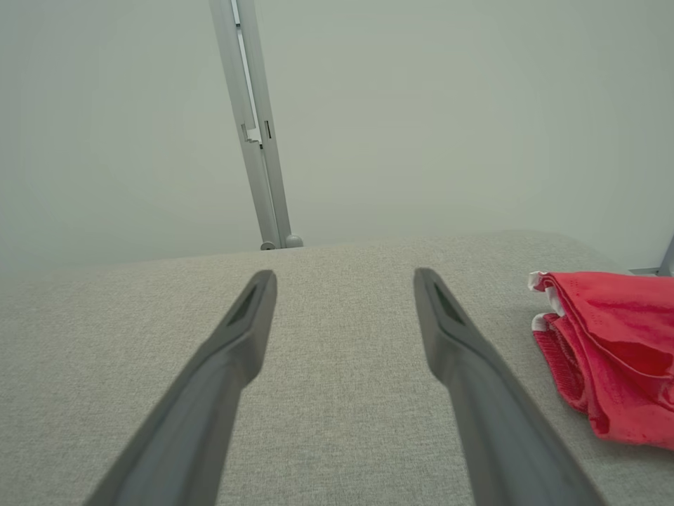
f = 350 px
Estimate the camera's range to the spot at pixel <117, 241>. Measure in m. Estimated at 0.796 m.
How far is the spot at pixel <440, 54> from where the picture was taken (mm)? The depth is 636 mm.
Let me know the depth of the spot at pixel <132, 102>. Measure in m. Roughly 0.657 m from the viewpoint.
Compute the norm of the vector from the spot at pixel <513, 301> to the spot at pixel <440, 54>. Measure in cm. approx 50.5 cm
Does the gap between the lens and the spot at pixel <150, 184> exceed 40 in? no
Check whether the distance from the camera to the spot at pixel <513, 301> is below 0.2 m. no
